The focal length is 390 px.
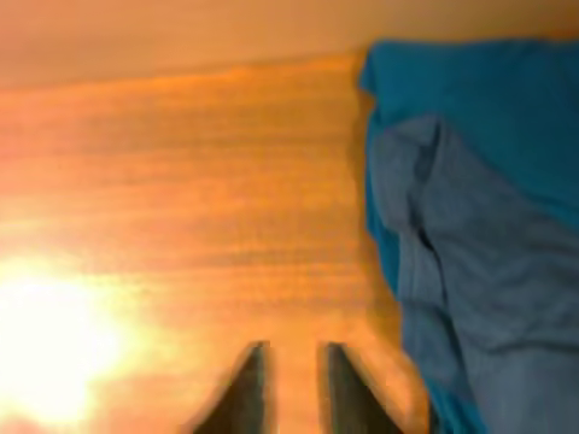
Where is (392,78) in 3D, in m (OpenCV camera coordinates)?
(0.105, -0.140, 0.390)

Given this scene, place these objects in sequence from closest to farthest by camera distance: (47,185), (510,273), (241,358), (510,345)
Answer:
(510,345), (510,273), (241,358), (47,185)

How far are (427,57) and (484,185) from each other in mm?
152

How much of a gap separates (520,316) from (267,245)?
0.22m

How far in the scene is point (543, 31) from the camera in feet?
1.39

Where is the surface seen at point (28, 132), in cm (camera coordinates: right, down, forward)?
(-29.2, -9.5, 44.7)

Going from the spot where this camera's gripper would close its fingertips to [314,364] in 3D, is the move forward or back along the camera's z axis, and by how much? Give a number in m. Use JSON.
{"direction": "forward", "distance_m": 0.244}

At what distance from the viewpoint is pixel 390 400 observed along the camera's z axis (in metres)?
0.32

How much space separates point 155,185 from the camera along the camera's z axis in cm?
41.1

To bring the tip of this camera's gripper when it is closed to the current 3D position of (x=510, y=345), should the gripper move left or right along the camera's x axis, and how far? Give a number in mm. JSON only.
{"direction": "right", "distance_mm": 161}

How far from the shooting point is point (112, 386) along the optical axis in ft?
1.14

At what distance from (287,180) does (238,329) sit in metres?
0.15

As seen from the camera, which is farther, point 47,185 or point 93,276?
point 47,185

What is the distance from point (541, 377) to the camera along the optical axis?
266 millimetres

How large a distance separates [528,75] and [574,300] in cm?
22.7

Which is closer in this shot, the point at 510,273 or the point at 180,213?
the point at 510,273

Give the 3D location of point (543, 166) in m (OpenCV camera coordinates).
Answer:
(0.233, -0.046, 0.347)

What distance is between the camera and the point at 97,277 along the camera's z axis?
38.3 cm

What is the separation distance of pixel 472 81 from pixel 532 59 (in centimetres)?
7.4

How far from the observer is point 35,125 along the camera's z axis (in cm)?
44.8

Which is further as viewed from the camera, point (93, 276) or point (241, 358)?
point (93, 276)

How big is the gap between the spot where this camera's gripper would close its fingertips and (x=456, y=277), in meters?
0.25

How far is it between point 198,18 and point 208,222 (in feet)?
0.66

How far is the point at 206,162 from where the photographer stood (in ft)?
1.36

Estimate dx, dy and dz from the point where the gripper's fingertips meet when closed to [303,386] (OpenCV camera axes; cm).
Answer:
(0.9, 11.0, 23.9)

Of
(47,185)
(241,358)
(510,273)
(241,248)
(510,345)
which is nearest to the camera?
(510,345)

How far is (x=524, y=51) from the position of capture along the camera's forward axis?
40.0 centimetres
